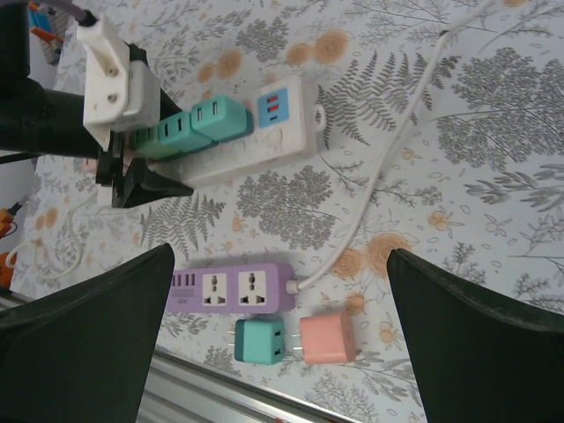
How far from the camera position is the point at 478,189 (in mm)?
286

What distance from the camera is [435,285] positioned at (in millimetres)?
101

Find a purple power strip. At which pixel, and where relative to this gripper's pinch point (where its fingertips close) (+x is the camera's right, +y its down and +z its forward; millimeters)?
(233, 288), offset (-50, 62, 209)

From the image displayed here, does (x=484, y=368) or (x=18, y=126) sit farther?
(x=18, y=126)

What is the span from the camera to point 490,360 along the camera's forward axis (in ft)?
0.244

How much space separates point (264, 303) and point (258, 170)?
137mm

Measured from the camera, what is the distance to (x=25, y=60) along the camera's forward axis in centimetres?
26.3

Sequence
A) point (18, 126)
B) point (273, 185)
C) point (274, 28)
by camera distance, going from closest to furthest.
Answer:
point (18, 126), point (273, 185), point (274, 28)

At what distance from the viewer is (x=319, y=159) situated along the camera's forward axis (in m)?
0.368

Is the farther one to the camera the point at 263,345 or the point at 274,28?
the point at 274,28

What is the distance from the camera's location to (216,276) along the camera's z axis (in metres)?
0.373

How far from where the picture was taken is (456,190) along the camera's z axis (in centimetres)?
29.5

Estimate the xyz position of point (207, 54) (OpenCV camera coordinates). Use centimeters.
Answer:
(-10.8, -22.1, 48.9)

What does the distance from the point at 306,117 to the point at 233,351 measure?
261mm

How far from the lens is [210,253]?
1.387 ft

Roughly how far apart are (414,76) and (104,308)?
1.093 feet

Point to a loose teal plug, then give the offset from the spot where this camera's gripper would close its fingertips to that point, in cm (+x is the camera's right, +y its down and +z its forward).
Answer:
(260, 341), offset (-2.1, 10.9, 18.8)

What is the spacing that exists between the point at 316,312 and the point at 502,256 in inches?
6.66

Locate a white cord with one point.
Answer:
(348, 238)

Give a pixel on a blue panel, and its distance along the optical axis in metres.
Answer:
(273, 106), 0.334 metres

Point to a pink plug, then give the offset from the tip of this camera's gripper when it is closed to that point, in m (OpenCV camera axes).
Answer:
(323, 338), offset (0.037, 0.094, 0.155)

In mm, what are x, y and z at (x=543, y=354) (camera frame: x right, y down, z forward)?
(45, 25, 59)
